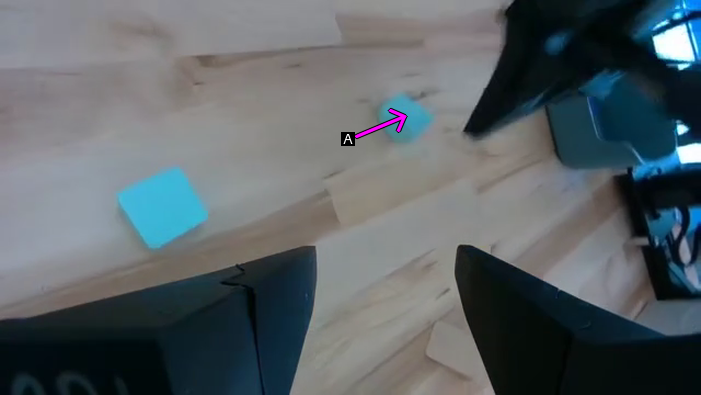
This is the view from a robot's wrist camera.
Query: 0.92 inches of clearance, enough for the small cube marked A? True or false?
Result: false
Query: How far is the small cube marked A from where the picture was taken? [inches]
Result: 11 inches
